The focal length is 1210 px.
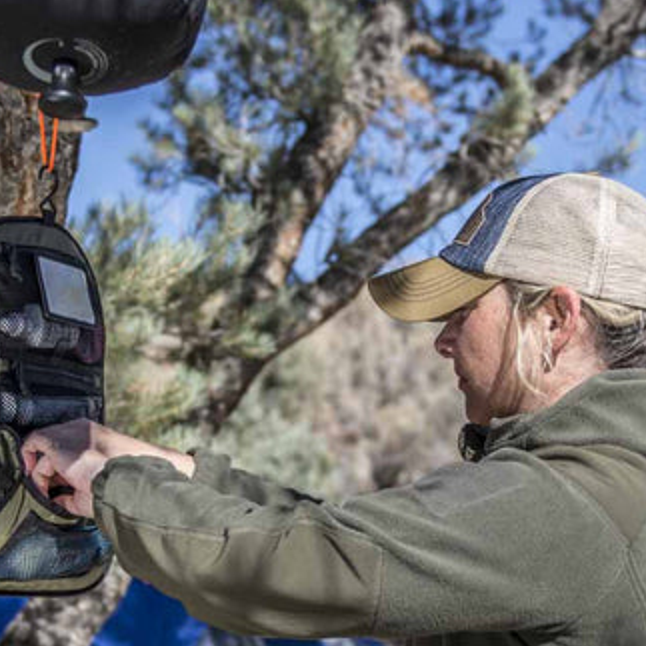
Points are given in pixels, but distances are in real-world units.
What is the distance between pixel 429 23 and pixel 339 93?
131cm

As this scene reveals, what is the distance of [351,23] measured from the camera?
3757mm

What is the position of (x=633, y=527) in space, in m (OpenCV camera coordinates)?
(0.33, 0.22, 1.26)

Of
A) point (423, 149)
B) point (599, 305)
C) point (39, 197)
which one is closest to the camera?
point (599, 305)

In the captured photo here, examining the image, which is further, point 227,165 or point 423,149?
point 423,149

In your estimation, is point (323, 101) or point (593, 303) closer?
point (593, 303)

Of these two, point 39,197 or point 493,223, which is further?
point 39,197

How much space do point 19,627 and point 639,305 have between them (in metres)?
2.63

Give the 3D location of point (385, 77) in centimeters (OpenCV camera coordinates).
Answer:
(20, -77, 389)

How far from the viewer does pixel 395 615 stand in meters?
1.15

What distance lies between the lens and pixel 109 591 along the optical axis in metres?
3.46

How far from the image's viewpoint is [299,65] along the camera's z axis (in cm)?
379

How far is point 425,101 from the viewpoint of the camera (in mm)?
4752

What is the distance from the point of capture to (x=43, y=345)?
61.7 inches

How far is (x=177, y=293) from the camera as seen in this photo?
129 inches

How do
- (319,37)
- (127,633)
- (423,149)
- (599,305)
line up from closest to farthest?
(599,305) < (319,37) < (423,149) < (127,633)

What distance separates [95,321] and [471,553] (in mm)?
727

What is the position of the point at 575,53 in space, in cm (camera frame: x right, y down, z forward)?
(86, -91, 418)

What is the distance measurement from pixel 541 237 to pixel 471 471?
1.12 ft

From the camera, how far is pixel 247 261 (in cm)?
343

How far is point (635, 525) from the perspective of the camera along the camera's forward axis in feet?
4.15

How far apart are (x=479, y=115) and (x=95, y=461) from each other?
9.69 ft

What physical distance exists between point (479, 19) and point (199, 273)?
2084 millimetres
